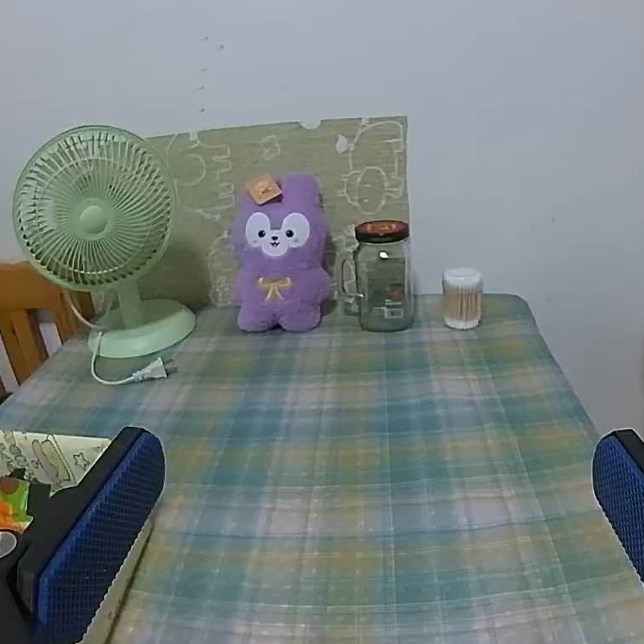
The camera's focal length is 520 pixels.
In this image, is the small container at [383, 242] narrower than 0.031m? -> nope
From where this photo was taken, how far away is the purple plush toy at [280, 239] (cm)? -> approximately 70.6cm
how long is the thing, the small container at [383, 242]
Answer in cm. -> approximately 15.2cm
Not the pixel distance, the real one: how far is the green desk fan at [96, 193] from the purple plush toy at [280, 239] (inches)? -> approximately 10.1in
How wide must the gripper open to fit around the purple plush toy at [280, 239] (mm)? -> approximately 122mm
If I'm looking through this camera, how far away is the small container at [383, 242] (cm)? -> approximately 67.2cm
